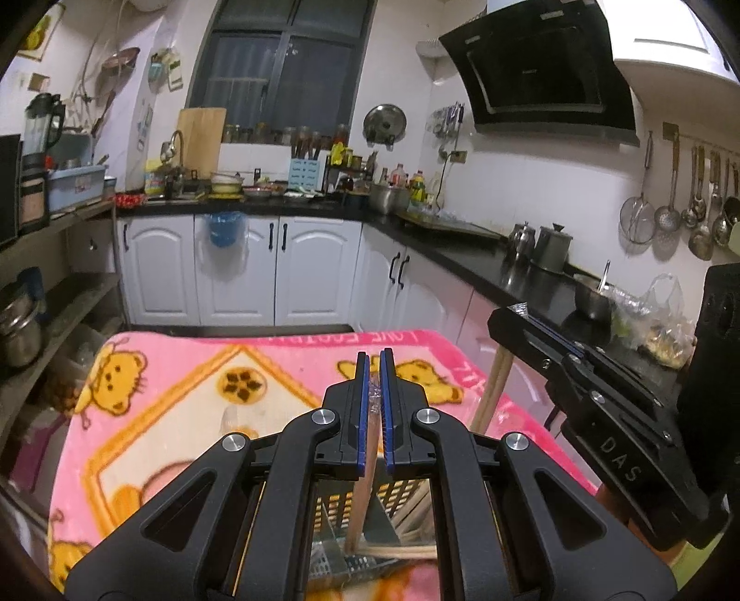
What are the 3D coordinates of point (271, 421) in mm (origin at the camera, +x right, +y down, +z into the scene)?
(-147, 189, 378)

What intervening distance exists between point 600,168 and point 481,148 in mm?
738

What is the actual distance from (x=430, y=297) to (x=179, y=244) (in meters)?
1.121

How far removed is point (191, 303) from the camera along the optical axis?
1.243 meters

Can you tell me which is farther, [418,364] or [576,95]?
[576,95]

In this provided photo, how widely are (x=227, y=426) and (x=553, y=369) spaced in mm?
410

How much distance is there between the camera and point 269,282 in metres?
1.353

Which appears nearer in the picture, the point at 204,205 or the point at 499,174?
the point at 204,205

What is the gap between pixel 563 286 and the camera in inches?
28.33

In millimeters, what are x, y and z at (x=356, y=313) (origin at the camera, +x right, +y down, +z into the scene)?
(-71, 101, 1499)

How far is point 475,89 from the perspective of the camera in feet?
3.543

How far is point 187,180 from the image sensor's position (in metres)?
1.354

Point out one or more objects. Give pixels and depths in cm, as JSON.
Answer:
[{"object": "pink cartoon-bear blanket", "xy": [185, 416], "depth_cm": 33.6}, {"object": "black counter", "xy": [485, 268], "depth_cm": 72.5}, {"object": "dark perforated utensil basket", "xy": [402, 497], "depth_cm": 22.9}]

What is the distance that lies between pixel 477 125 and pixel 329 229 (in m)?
0.948

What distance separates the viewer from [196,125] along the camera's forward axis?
1.267 meters

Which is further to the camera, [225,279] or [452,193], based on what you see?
[452,193]

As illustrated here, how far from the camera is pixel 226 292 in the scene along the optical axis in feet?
4.248

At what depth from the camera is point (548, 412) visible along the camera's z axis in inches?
18.16
